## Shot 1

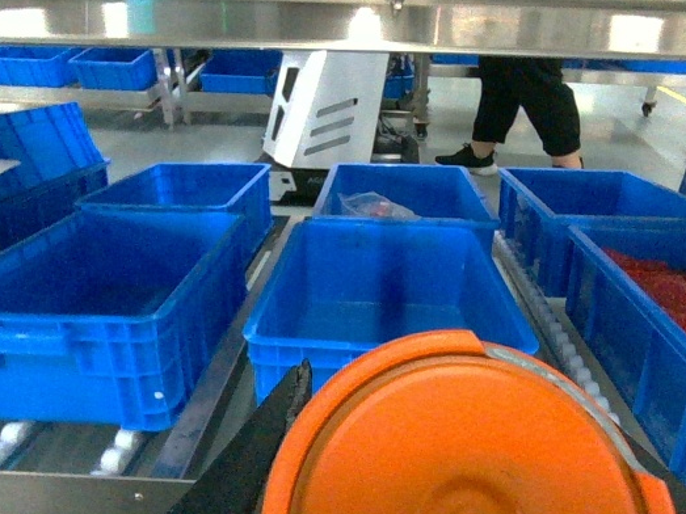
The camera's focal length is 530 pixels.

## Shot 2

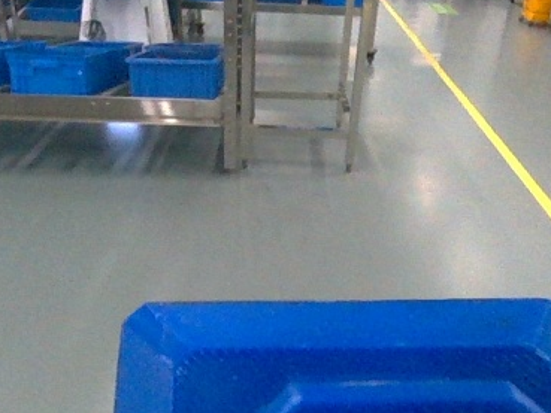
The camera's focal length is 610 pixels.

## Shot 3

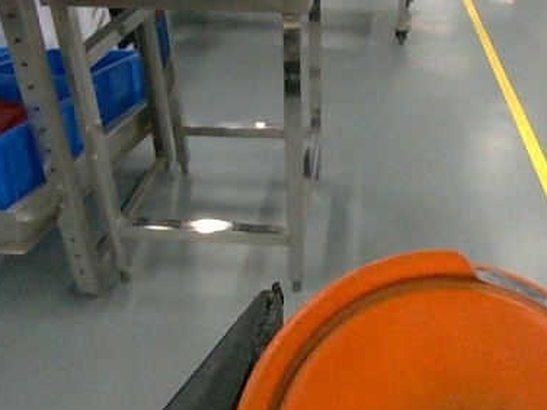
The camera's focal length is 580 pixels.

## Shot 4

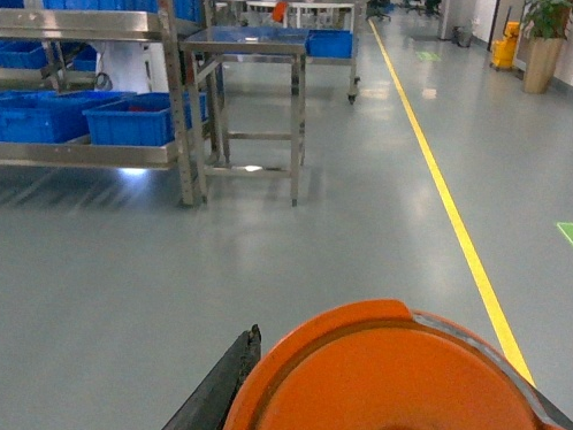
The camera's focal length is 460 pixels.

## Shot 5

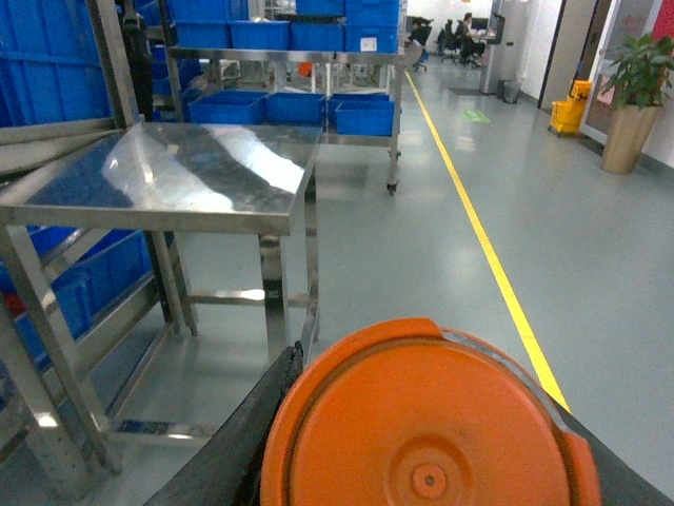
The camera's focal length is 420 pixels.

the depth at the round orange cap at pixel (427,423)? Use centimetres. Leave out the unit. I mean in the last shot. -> 6.4
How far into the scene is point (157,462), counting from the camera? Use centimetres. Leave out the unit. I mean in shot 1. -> 59.6
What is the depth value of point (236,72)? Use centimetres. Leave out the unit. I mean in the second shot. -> 250.5
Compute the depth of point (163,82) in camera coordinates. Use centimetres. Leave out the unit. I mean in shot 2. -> 241.5
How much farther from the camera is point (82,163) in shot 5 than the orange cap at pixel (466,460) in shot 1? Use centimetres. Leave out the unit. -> 84.1
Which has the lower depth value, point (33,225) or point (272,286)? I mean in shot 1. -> point (272,286)
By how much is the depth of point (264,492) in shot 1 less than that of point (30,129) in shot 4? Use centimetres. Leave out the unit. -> 211.5
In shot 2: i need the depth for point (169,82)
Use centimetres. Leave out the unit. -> 241.5
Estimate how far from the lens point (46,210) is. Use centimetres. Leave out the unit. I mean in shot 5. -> 70.9
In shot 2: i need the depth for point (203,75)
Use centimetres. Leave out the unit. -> 240.4
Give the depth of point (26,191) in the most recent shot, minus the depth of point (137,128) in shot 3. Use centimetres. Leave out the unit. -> -117.0
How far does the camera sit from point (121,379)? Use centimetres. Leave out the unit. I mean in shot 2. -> 6.5
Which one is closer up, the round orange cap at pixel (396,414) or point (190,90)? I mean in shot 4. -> round orange cap at pixel (396,414)
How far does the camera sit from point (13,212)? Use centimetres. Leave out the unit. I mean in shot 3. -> 129.7
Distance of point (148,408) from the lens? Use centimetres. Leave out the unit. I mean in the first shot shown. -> 64.9
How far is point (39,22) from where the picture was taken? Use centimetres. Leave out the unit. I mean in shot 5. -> 95.3
